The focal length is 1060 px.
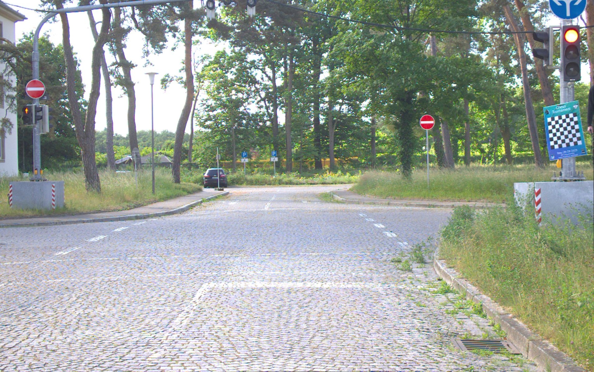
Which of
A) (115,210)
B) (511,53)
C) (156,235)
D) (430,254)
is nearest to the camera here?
(430,254)

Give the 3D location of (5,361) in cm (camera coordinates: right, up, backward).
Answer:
(-233, -144, -854)

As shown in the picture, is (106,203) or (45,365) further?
(106,203)

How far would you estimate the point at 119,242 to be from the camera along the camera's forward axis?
842 inches

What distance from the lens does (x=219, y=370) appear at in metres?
7.81

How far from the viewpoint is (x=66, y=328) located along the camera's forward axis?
33.1ft

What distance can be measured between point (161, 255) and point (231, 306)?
6906 millimetres

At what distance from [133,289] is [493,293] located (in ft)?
14.6

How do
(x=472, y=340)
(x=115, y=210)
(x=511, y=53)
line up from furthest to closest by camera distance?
1. (x=511, y=53)
2. (x=115, y=210)
3. (x=472, y=340)

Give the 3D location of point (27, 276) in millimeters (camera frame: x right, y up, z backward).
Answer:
(-3964, -1379, -15680)

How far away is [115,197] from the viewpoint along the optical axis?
3859 cm

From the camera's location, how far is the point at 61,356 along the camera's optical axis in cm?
845

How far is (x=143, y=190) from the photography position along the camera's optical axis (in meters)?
41.9

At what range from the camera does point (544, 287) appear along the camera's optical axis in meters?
11.0

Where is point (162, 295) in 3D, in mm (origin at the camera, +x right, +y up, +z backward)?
(-1539, -1315, -12352)

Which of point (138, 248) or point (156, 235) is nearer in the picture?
point (138, 248)

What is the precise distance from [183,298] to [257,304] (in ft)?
3.43

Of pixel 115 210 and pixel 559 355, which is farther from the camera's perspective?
pixel 115 210

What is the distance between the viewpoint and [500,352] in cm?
917

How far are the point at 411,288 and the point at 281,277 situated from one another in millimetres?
1825

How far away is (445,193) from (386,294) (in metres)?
29.1

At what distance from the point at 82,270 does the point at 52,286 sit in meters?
1.91

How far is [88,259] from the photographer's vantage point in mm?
17650
